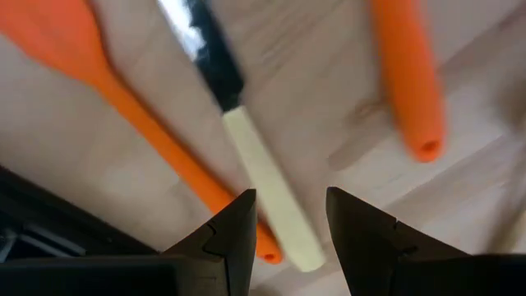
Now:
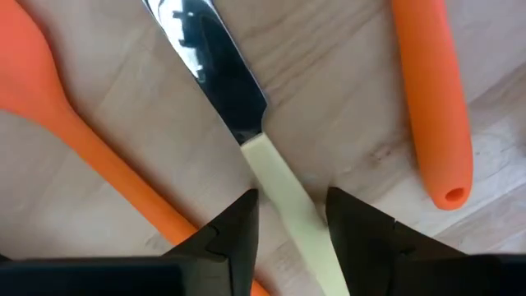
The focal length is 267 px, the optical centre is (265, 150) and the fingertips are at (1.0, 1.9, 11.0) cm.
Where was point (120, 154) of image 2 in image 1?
[149, 110]
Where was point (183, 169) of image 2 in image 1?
[199, 124]
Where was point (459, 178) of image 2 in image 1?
[433, 132]
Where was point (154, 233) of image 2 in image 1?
[175, 181]
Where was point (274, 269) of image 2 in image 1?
[273, 218]
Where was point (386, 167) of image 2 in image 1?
[370, 125]
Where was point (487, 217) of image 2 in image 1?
[466, 170]
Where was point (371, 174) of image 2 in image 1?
[357, 131]
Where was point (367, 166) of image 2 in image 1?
[353, 123]
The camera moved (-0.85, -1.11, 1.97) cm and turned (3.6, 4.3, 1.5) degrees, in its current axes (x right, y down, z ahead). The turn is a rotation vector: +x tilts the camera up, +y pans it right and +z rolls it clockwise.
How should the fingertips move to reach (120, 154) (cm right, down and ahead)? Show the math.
Match in image 1: (149, 110)
Lens distortion: small
With the camera's turn undone = (149, 110) rotated by (-3.6, -4.3, -1.5) degrees = (124, 129)
Shift in y = 129 - 154 = -25 px
Pixels from centre = 129 - 150 = -21 px
Depth = (focal length * move down - pixels from centre * move ahead) / shift = (267 * (-1.11) - (-21) * 1.97) / (-25) = (-296.37 - (-41.37)) / (-25) = -255 / (-25) = 10.2 cm
Right of the camera = (x - centre x) * depth / focal length = (120 - 265) * 10.2 / 267 = -5.5 cm
Down from the camera = (y - centre y) * depth / focal length = (154 - 150) * 10.2 / 267 = 0.2 cm
Offset = (right, down, depth) - fingertips = (-5.5, 0.2, 10.2) - (1.0, 1.9, 11.0) = (-6.5, -1.7, -0.8) cm
Between the fingers? no
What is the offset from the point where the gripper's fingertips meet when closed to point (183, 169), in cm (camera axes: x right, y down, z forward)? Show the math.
Match in image 1: (199, 124)
Lens distortion: small
With the camera's turn undone = (199, 124) rotated by (-3.6, -4.3, -1.5) degrees = (177, 143)
Shift in y = 143 - 169 = -26 px
Pixels from centre = 143 - 150 = -7 px
Depth = (focal length * move down - pixels from centre * move ahead) / shift = (267 * (-1.11) - (-7) * 1.97) / (-26) = (-296.37 - (-13.79)) / (-26) = -282.58 / (-26) = 10.9 cm
Right of the camera = (x - centre x) * depth / focal length = (183 - 265) * 10.9 / 267 = -3.3 cm
Down from the camera = (y - centre y) * depth / focal length = (169 - 150) * 10.9 / 267 = 0.8 cm
Offset = (right, down, depth) - fingertips = (-3.3, 0.8, 10.9) - (1.0, 1.9, 11.0) = (-4.3, -1.1, -0.1) cm
Between the fingers? maybe
